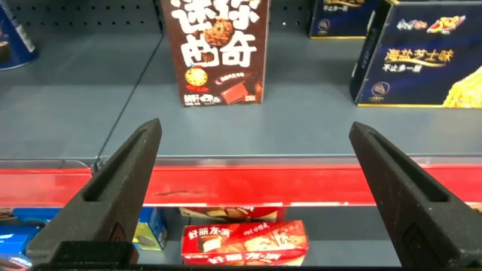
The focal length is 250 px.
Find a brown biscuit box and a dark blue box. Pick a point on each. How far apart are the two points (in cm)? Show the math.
Brown biscuit box: at (219, 52), depth ≈ 23.6 cm
Dark blue box: at (421, 56), depth ≈ 23.3 cm
Gap across the image ≈ 19.3 cm
Depth gap = 23.6 - 23.3 = 0.3 cm
Total distance = √(gap across the image² + depth gap²) = √(19.3² + 0.3²) = 19.3 cm
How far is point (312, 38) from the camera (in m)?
0.41
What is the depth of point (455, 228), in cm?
6.8
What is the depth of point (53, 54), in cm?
37.5
